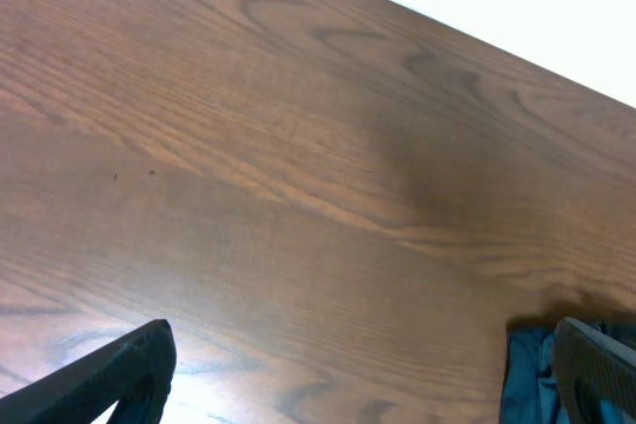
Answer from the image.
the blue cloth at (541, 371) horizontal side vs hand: right
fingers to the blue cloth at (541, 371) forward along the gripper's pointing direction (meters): 0.253
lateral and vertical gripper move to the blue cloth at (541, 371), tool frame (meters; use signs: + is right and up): 0.208, -0.282
